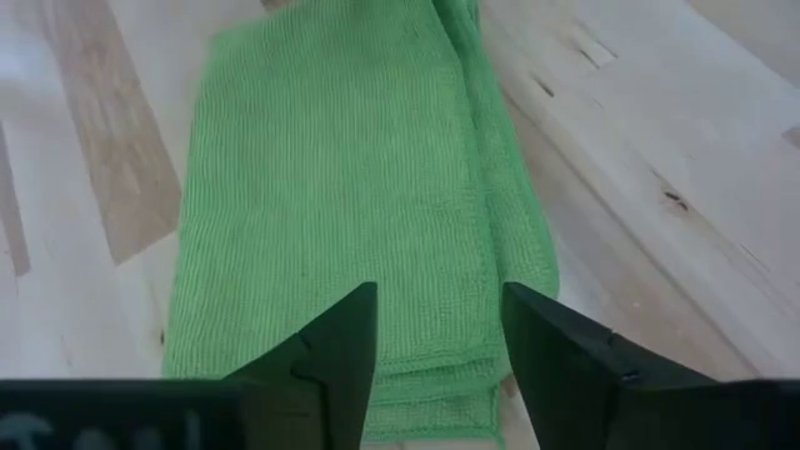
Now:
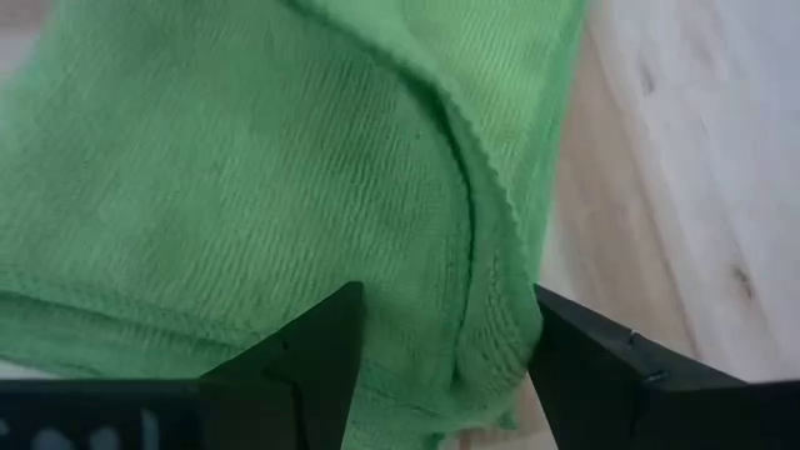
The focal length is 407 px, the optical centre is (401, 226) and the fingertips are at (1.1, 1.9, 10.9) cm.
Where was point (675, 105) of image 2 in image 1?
[576, 99]
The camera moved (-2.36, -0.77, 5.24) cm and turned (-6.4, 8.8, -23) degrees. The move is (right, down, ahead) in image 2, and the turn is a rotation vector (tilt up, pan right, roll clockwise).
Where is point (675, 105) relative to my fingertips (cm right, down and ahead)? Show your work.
Match in image 1: (576, 99)
Lens distortion: small
With the camera's turn undone = (576, 99) rotated by (6.4, -8.8, 23) degrees = (554, 123)
Disparity in x = 554 - 675 = -121 px
Pixels from centre = 554 - 401 = 153 px
Depth = (focal length * move right - pixels from centre * move ahead) / disparity = (407 * (-2.36) - 153 * 5.24) / (-121) = (-960.52 - 801.72) / (-121) = -1762.24 / (-121) = 14.6 cm
Right of the camera ≈ 10.0 cm
Down from the camera ≈ -4.4 cm
Offset = (right, down, depth) - fingertips = (10.0, -4.4, 14.6) - (1.1, 1.9, 10.9) = (8.9, -6.3, 3.7) cm
Would the fingertips close on that exact spot? no
